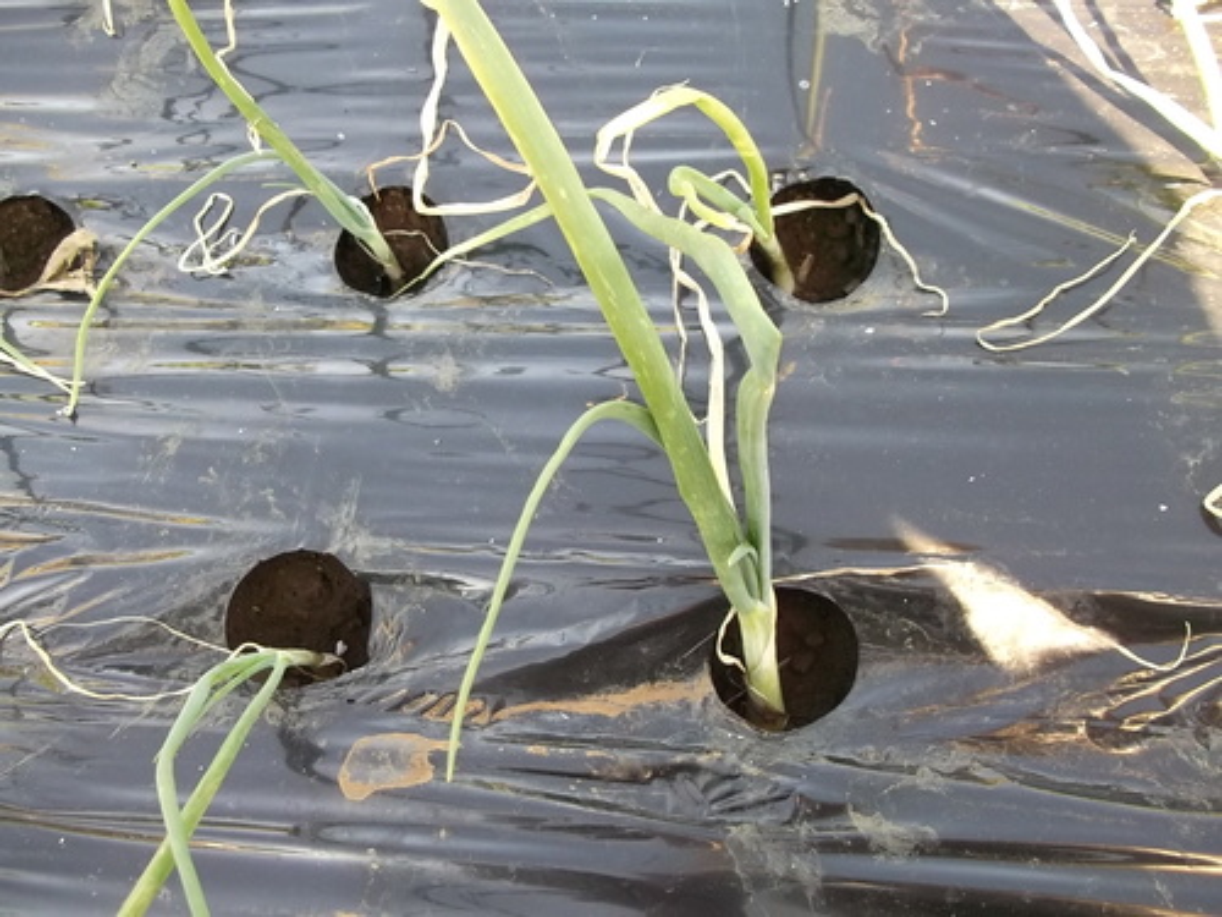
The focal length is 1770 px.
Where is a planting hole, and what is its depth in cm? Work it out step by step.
Location: (304, 612)
Edge pixels: (233, 595), (367, 627)
Size in the image = √((367 − 233)² + (627 − 595)²) = 138 px
Actual size ≈ 4.5 cm
Depth = focal length × actual size ÷ size in the image = 1770 × 4.5 ÷ 138 = 57.7 cm
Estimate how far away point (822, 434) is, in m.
0.57
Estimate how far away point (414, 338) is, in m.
0.60
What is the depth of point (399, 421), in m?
0.59
